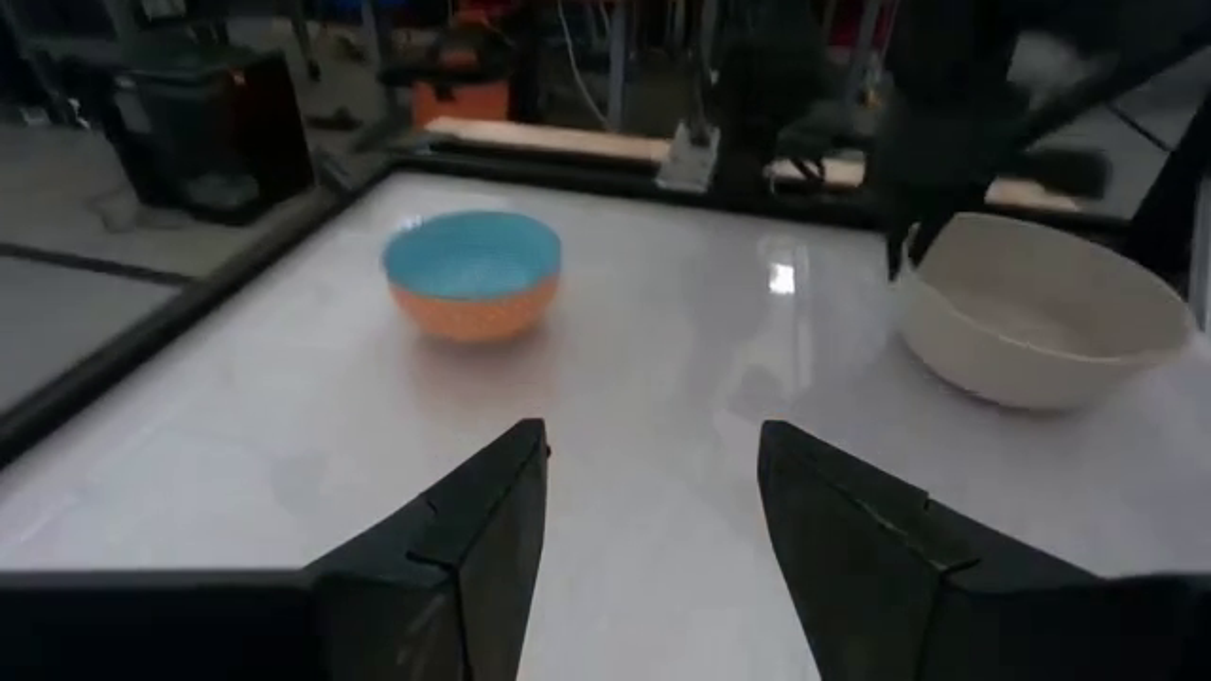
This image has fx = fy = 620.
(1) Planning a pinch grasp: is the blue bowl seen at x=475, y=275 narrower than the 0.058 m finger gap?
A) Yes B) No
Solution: B)
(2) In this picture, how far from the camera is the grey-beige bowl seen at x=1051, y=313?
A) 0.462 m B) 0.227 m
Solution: A)
